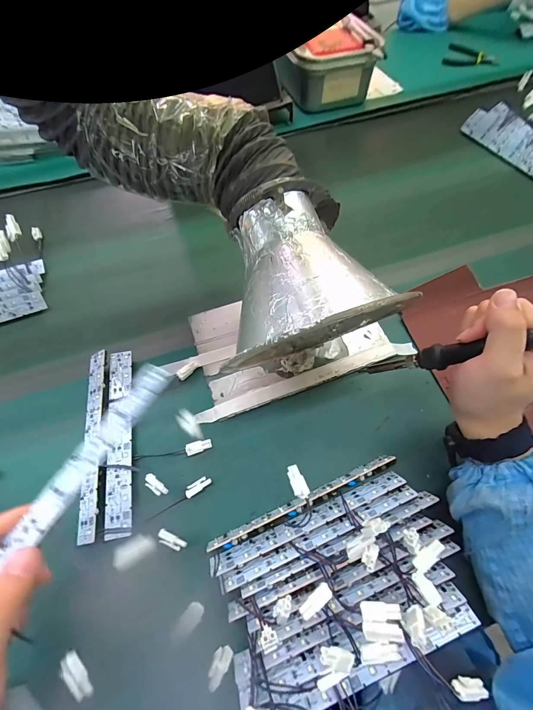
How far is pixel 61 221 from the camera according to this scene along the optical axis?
1.759ft

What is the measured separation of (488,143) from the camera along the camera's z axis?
61.3 centimetres

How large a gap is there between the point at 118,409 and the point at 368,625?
29.0 cm

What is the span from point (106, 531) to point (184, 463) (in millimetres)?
88

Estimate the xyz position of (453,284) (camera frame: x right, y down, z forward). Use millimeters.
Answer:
(271, -103, 474)

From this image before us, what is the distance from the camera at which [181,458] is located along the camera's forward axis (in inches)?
12.96

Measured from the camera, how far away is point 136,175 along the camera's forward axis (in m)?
0.28

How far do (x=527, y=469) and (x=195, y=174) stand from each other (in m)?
0.35

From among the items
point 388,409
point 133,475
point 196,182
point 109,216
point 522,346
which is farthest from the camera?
point 109,216

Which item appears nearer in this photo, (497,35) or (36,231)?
(36,231)

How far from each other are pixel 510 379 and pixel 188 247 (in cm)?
43.2

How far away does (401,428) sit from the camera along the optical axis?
0.35 m

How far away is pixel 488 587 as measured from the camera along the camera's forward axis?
269mm

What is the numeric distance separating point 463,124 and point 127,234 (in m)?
0.68

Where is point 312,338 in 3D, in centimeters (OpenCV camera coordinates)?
(5.1, -1.8, 36.0)

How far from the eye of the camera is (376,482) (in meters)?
0.32

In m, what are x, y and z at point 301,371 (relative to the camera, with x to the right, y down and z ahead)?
(0.040, 0.019, 0.372)

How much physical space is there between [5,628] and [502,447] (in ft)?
1.16

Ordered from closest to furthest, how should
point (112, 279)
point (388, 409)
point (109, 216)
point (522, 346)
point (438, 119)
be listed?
point (522, 346) < point (388, 409) < point (112, 279) < point (109, 216) < point (438, 119)

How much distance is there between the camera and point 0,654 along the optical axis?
0.606 feet

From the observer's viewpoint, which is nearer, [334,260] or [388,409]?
[334,260]

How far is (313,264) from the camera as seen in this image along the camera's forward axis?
0.24 metres

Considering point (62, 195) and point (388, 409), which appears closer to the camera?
point (388, 409)
